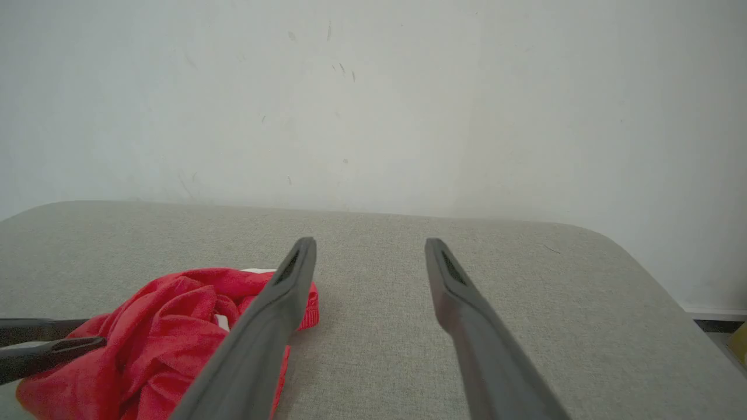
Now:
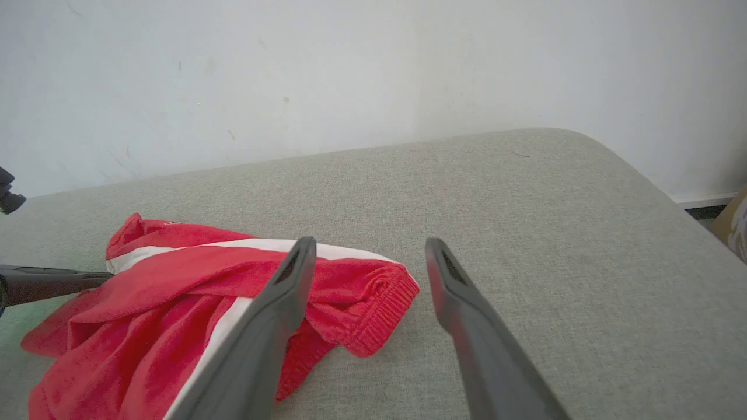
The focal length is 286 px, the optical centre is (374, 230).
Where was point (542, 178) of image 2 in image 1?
[571, 275]
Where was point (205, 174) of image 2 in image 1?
[266, 213]
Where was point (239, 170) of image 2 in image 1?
[297, 216]
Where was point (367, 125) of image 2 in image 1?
[411, 194]
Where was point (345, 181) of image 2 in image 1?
[394, 245]
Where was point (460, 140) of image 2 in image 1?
[497, 225]
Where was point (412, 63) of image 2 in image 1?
[461, 151]
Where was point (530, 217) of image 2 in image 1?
[560, 311]
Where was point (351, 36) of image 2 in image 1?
[414, 122]
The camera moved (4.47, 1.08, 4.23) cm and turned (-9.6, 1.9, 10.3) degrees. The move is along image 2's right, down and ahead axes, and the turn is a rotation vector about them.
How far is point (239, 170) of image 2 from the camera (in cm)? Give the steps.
Match in image 1: (297, 216)
Lens distortion: small
Corrected for the turn = (297, 216) rotated by (9.6, -1.9, -10.3) degrees = (280, 182)
Shift in x = 280 - 239 = 41 px
Pixels from centre = 280 - 374 = -94 px
Depth = (focal length · move right - pixels from centre · move ahead) / shift = (286 · 4.47 - (-94) · 4.23) / 41 = (1278.42 - (-397.62)) / 41 = 1676.04 / 41 = 40.9 cm
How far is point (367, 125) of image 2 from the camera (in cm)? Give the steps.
Match in image 1: (411, 194)
Lens distortion: small
Corrected for the turn = (411, 194) rotated by (9.6, -1.9, -10.3) degrees = (391, 139)
Shift in x = 391 - 367 = 24 px
Pixels from centre = 391 - 374 = 17 px
Depth = (focal length · move right - pixels from centre · move ahead) / shift = (286 · 4.47 - 17 · 4.23) / 24 = (1278.42 - 71.91) / 24 = 1206.51 / 24 = 50.3 cm
